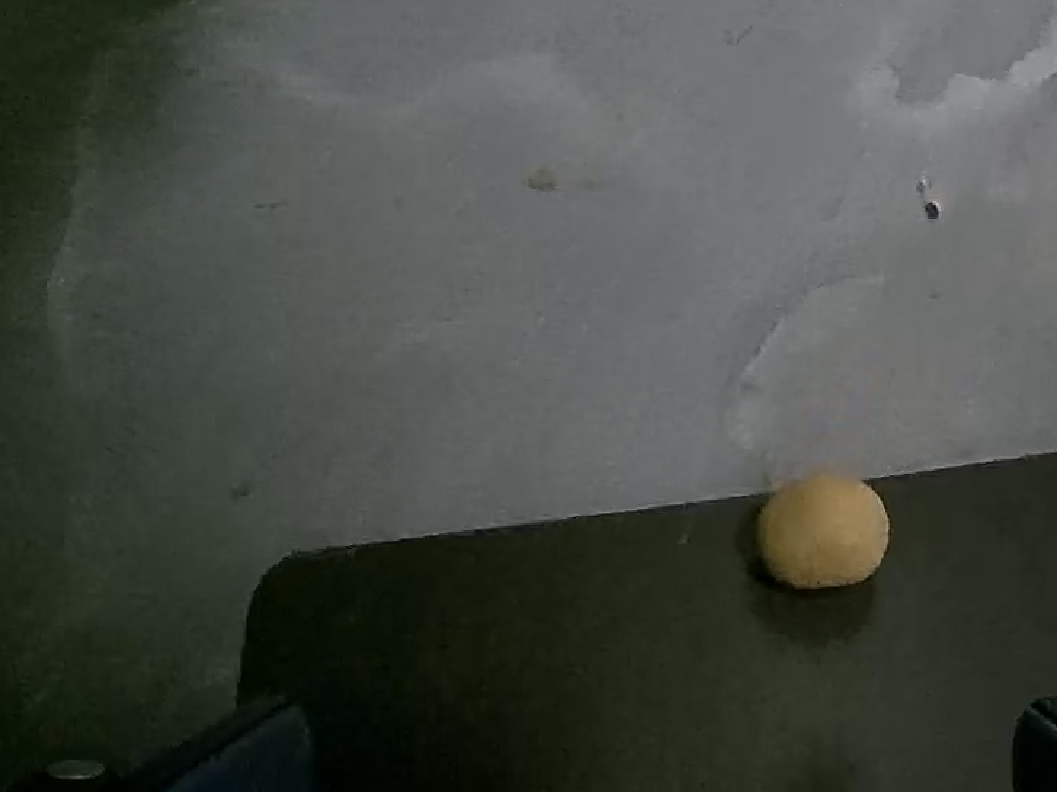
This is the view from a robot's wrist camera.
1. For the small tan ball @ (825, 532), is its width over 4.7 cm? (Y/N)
N
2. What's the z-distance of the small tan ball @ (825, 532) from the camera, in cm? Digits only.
20.4
